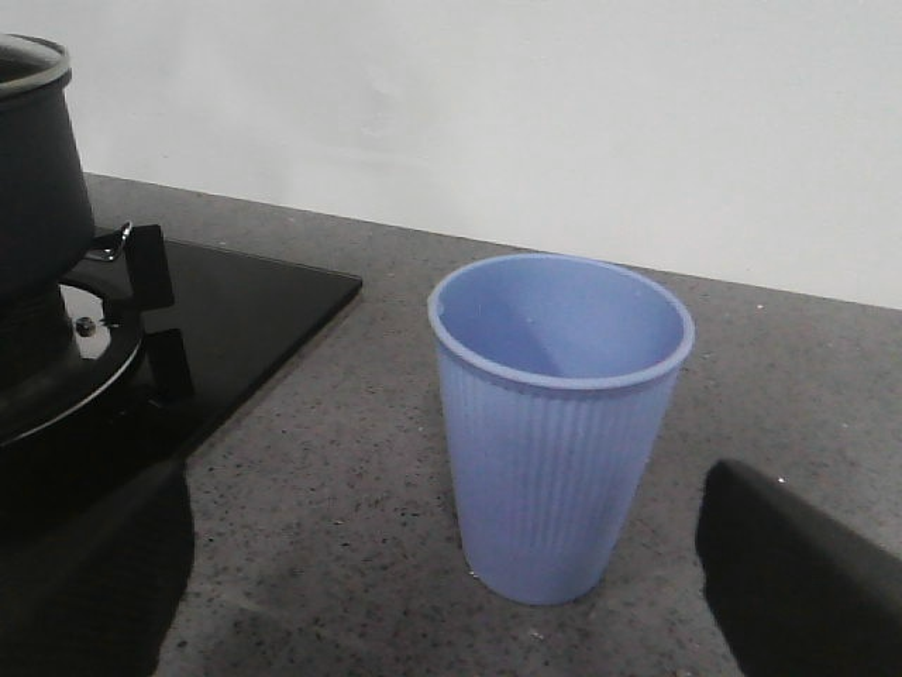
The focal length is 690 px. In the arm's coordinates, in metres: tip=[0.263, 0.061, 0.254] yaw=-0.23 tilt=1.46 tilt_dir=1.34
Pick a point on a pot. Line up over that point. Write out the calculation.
Pot: at (45, 208)
Spot straight below the gripper: below the image
Error right in the image ≈ -0.176 m
Error up in the image ≈ 0.207 m
Image right, in the arm's axes = (cos(yaw), sin(yaw)) = (cos(-0.23), sin(-0.23)) = (0.974, -0.228)
Image up, in the arm's axes = (-sin(yaw), cos(yaw)) = (0.228, 0.974)
Move = error right × image right + error up × image up = -0.176 × (0.974, -0.228) + 0.207 × (0.228, 0.974) = (-0.124, 0.242) m
Target = tip + move = (0.263, 0.061) + (-0.124, 0.242) = (0.139, 0.303) m
Length of the move = √((-0.124)² + 0.242²) = 0.272 m
Lined up before moving (within 0.02 m)? 0.272 ≥ 0.02, so no
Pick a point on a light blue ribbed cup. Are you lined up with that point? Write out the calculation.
Light blue ribbed cup: at (565, 349)
Spot straight below the gripper: below the image
Error right in the image ≈ 0.040 m
Error up in the image ≈ 0.126 m
Image right, in the arm's axes = (cos(yaw), sin(yaw)) = (cos(-0.23), sin(-0.23)) = (0.974, -0.228)
Image up, in the arm's axes = (-sin(yaw), cos(yaw)) = (0.228, 0.974)
Move = error right × image right + error up × image up = 0.040 × (0.974, -0.228) + 0.126 × (0.228, 0.974) = (0.068, 0.114) m
Target = tip + move = (0.263, 0.061) + (0.068, 0.114) = (0.331, 0.175) m
Length of the move = √(0.068² + 0.114²) = 0.133 m
Lined up (within 0.02 m)? 0.133 ≥ 0.02, so no
